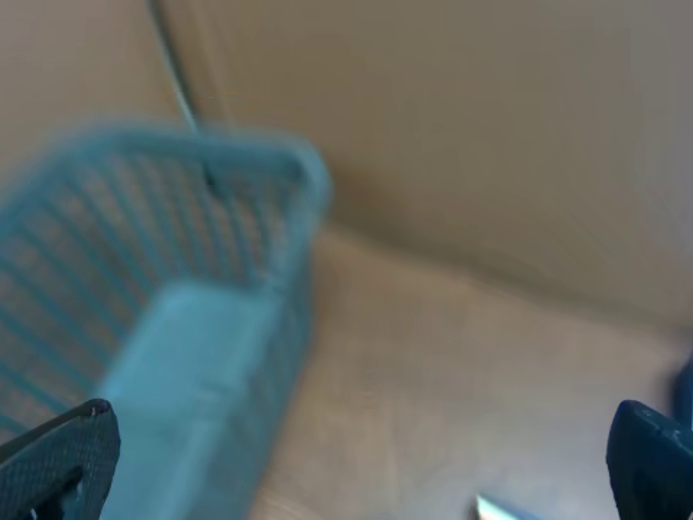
Q1. Would you say point (582, 291) or point (329, 244) is farther from the camera?
A1. Point (329, 244).

Q2. I wonder if point (605, 256) is further away from the camera than point (680, 176).
A2. Yes.

Q3. What is the true 3D distance from point (680, 176) to point (582, 291)?
A3. 0.208m.

